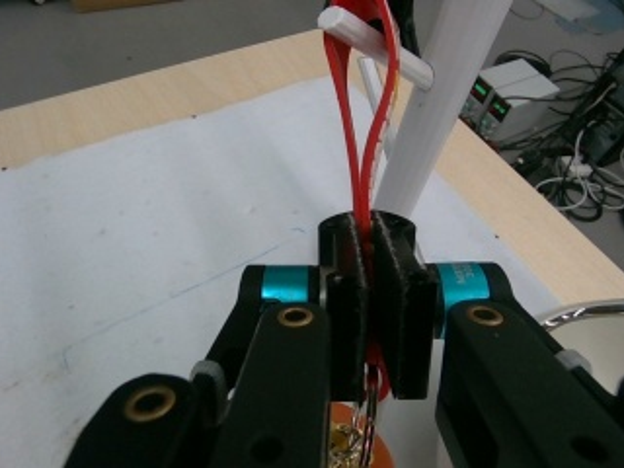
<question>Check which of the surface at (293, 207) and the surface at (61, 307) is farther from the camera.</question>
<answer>The surface at (293, 207)</answer>
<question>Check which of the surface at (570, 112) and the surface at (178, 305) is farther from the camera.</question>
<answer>The surface at (570, 112)</answer>
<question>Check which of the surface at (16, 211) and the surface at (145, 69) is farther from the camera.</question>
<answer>The surface at (145, 69)</answer>
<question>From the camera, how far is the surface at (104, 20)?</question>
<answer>1.470 m</answer>
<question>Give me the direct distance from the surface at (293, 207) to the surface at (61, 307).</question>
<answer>0.144 m</answer>
